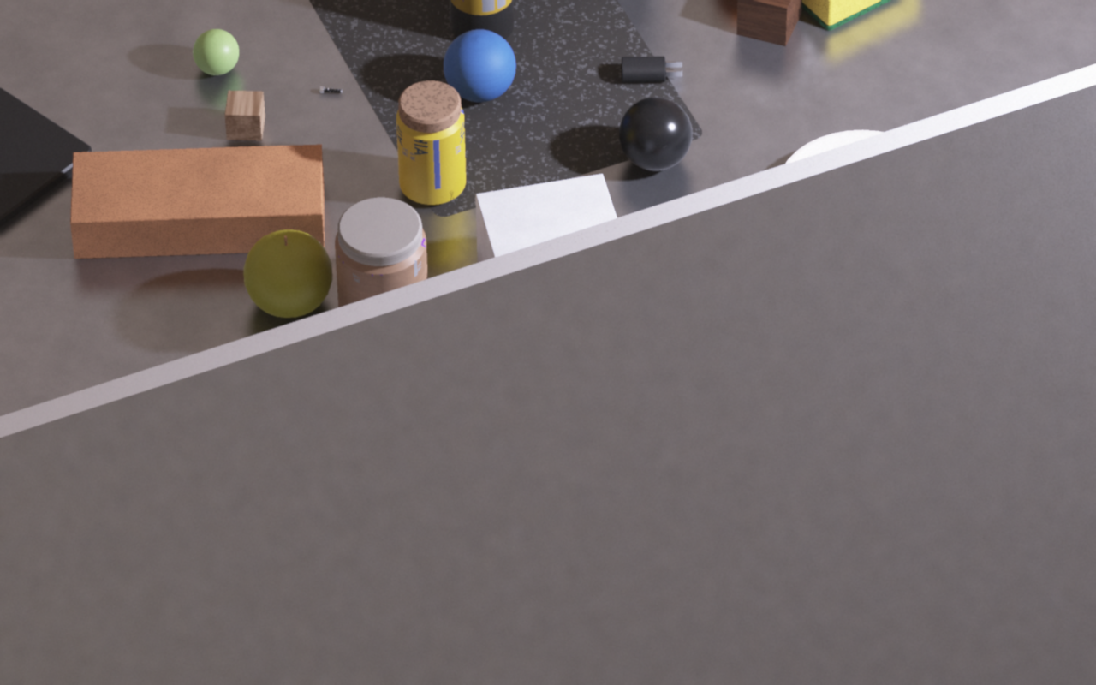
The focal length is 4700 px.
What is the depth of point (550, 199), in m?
4.13
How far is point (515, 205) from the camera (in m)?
4.12
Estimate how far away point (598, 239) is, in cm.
358.5
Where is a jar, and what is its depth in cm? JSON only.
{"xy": [378, 249], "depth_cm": 405.7}
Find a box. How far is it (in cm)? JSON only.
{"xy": [193, 199], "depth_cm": 419.4}
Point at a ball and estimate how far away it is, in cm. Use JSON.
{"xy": [216, 51], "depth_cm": 434.1}
